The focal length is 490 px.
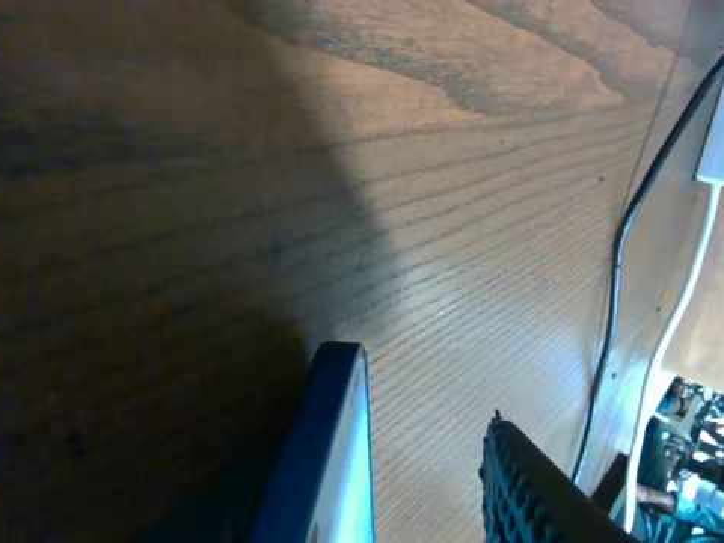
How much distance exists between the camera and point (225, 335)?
0.079m

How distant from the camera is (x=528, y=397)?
8.24 inches

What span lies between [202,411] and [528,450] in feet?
0.172

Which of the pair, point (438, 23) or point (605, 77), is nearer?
point (438, 23)

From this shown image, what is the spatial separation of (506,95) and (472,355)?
0.077m

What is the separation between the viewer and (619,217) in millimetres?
228

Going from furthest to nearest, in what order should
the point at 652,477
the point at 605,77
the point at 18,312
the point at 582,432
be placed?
1. the point at 652,477
2. the point at 582,432
3. the point at 605,77
4. the point at 18,312

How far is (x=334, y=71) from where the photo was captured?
77 mm

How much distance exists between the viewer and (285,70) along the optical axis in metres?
0.071

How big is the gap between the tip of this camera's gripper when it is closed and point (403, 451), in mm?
47

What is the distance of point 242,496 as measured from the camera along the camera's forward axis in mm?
68

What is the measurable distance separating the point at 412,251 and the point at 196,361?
2.07 inches

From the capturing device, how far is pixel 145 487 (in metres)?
0.077

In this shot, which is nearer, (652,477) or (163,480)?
(163,480)

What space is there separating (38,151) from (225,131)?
0.022 meters

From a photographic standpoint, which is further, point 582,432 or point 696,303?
point 696,303

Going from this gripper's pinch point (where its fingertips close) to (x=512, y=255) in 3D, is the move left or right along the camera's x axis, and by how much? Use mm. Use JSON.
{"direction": "right", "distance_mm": 41}

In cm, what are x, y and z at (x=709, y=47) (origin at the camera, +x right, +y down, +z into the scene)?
(19.5, -12.6, 26.0)

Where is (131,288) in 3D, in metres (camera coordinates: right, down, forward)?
(-0.030, 0.002, 0.065)

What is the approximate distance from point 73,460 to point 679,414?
2.600m

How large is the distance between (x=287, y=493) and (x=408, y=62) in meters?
0.073

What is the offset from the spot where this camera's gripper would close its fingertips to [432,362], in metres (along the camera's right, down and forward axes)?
(0.014, -0.009, 0.038)

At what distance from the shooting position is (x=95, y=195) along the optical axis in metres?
0.058

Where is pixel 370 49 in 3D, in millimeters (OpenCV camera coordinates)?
(1, -37, 81)

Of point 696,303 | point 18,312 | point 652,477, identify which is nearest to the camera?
point 18,312

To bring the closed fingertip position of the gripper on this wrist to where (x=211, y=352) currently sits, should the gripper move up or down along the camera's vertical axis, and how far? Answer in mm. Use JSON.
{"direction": "up", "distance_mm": 21}

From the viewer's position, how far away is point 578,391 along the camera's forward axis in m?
0.281
